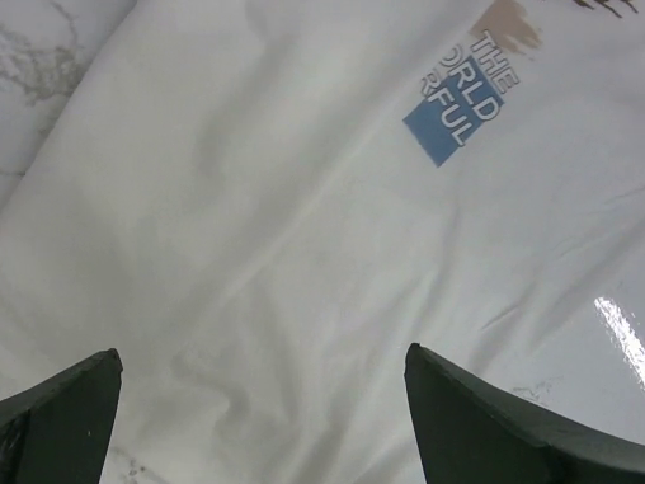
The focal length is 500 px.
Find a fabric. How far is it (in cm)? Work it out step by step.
Location: (286, 188)
Edges: (122, 25), (539, 346)
Apparent size = √((539 - 122)² + (346 - 25)²) = 526 px
Real size ≈ 28.4 cm
Distance from the camera = focal length · real size / apparent size = 500 · 28.4 / 526 = 27.0 cm
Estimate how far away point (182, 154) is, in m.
0.23
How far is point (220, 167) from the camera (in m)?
0.24
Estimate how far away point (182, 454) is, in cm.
26.2
